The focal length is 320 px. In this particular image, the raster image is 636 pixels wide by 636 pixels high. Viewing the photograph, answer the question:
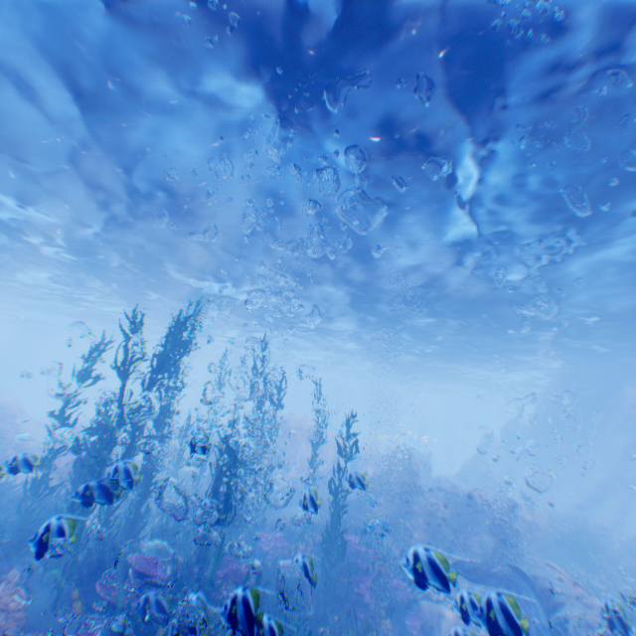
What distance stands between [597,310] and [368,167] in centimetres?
1479

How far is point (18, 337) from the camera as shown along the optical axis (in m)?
70.3

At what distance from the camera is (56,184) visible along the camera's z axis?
1231 centimetres

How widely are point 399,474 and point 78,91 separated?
20.9m

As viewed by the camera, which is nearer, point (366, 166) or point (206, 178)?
point (366, 166)

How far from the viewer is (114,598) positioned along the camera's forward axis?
6848 mm

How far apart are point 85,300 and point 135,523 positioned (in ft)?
88.0

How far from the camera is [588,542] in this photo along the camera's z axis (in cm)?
1480

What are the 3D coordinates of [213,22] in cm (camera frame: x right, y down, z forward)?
(-206, -582, 626)

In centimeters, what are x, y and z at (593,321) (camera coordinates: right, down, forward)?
(1497, 19, 1727)

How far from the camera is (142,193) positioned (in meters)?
12.0

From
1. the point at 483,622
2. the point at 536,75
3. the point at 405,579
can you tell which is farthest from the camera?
the point at 405,579

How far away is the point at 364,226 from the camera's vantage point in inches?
472

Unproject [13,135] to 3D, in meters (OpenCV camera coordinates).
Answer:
(-9.67, -5.79, 10.09)

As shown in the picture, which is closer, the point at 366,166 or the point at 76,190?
the point at 366,166

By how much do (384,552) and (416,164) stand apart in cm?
1492

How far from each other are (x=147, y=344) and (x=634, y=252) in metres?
55.8

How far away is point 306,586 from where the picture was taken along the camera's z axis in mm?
5090

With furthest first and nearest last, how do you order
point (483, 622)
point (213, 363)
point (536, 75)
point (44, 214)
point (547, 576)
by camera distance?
1. point (213, 363)
2. point (44, 214)
3. point (547, 576)
4. point (536, 75)
5. point (483, 622)

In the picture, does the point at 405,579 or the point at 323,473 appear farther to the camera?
the point at 323,473

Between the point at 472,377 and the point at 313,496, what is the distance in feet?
119

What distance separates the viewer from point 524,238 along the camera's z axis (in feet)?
37.0

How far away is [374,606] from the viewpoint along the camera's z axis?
1054cm
